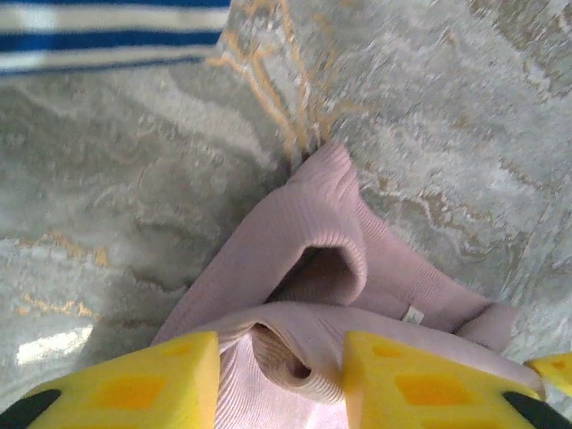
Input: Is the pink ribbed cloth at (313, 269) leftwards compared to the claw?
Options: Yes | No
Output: No
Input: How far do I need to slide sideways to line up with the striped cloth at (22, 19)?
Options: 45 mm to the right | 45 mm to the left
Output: 45 mm to the left
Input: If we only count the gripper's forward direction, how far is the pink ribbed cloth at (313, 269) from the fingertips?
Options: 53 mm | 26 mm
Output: 53 mm
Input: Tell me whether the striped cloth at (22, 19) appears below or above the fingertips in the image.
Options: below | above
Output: above
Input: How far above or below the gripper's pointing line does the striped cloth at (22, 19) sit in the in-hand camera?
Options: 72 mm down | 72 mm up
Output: 72 mm up
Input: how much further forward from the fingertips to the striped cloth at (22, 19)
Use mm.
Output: 6 mm
